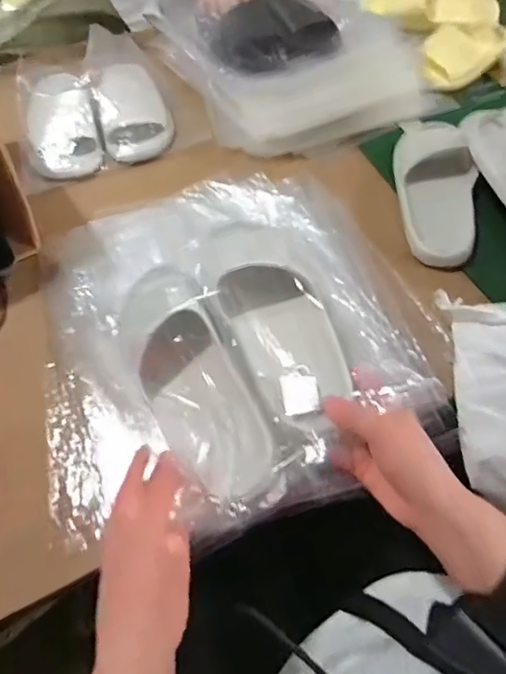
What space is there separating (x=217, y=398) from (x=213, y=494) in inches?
3.18

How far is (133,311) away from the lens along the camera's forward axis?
1.919 feet

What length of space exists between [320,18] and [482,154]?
460 mm

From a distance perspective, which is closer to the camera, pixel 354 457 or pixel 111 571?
pixel 111 571

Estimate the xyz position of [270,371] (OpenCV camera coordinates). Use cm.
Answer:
(1.7, 2.8, 49.7)

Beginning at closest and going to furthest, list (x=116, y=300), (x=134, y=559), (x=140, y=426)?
(x=134, y=559) < (x=140, y=426) < (x=116, y=300)

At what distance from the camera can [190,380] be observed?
512 millimetres

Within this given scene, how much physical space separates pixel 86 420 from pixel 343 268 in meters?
0.34

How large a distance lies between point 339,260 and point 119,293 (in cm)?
27.6

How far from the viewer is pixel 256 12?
79.9 cm

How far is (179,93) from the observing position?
86.4 centimetres

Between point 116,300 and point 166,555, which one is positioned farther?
point 116,300

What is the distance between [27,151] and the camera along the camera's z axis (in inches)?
30.87

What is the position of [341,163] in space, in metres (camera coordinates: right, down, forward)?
(0.140, -0.275, 0.772)

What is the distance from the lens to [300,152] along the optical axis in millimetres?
775

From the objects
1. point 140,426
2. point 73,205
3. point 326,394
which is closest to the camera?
point 326,394

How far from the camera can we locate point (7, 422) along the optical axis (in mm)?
570

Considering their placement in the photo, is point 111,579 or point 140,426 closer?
point 111,579

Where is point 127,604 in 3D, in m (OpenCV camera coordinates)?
(-0.079, 0.164, 0.377)

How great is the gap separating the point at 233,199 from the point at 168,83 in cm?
33.3

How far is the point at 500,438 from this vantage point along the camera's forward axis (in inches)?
20.29

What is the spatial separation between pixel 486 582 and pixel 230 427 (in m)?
0.23

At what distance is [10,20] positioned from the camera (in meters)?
1.00
